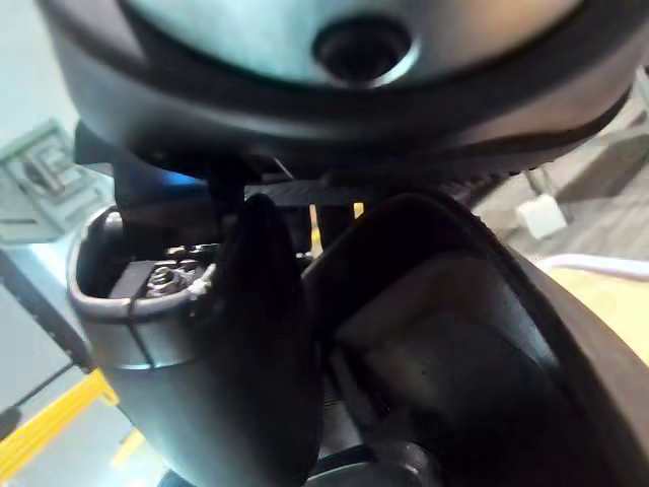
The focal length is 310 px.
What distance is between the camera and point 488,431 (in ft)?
0.251

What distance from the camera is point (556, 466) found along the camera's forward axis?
0.211 feet

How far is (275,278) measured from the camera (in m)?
0.072

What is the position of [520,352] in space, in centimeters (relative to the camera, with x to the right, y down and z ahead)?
(4.2, 2.3, 6.9)

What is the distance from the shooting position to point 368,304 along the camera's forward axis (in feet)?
0.316

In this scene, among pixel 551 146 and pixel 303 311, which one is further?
pixel 303 311

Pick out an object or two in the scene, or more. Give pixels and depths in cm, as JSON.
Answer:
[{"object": "housing", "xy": [466, 336], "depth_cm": 8.0}]

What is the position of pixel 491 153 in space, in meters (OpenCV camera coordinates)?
(0.031, -0.018, 0.060)

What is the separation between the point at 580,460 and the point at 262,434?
6.2 cm

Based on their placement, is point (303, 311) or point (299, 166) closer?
point (299, 166)

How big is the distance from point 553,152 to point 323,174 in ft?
0.160

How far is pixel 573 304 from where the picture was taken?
6.9 centimetres

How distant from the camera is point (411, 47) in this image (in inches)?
1.71

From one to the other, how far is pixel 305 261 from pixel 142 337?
6.4 cm

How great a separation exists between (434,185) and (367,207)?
0.076 feet

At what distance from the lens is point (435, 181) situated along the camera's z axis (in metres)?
0.069

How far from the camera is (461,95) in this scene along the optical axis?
4.9cm
